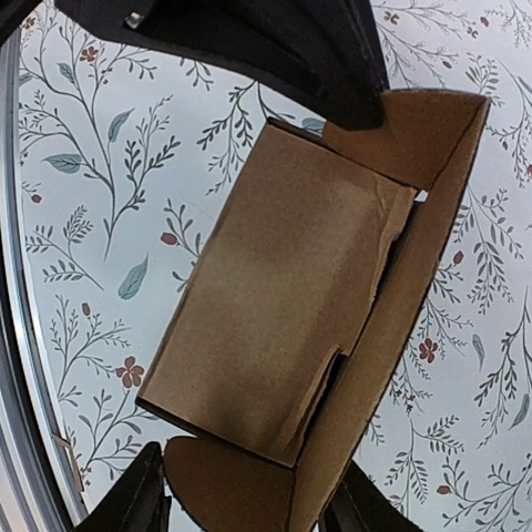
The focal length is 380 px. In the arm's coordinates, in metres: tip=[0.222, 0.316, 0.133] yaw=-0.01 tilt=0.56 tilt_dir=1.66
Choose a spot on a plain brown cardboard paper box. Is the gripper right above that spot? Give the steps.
Plain brown cardboard paper box: at (277, 357)
Where the gripper would land: (245, 432)
Error right in the picture ≈ 0.011 m
Error up in the picture ≈ 0.025 m
Picture right, in the arm's axes = (cos(yaw), sin(yaw)) = (cos(-0.01), sin(-0.01)) = (1.000, -0.010)
Picture up, in the arm's axes = (-sin(yaw), cos(yaw)) = (0.010, 1.000)
Move = error right · picture right + error up · picture up = 0.011 · (1.000, -0.010) + 0.025 · (0.010, 1.000) = (0.011, 0.025) m
Goal = tip + move = (0.222, 0.316) + (0.011, 0.025) = (0.233, 0.341) m
Distance to move = √(0.011² + 0.025²) = 0.027 m
Lined up (within 0.02 m)? 0.027 ≥ 0.02, so no
